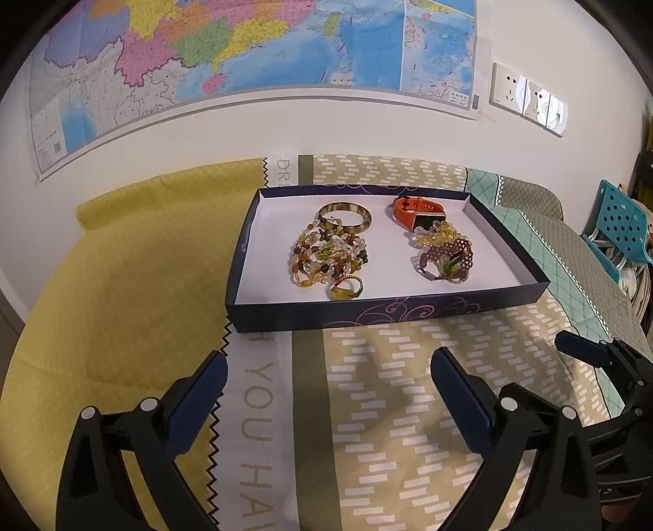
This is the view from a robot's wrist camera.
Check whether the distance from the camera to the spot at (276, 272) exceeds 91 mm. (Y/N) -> Y
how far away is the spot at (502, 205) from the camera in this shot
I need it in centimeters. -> roughly 40.3 cm
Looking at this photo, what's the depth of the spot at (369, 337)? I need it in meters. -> roughly 0.179 m
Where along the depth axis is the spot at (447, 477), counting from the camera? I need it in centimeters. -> roughly 10.3 cm
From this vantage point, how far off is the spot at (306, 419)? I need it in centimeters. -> roughly 13.5 cm
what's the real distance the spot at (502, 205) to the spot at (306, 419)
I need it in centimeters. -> roughly 51.6 cm
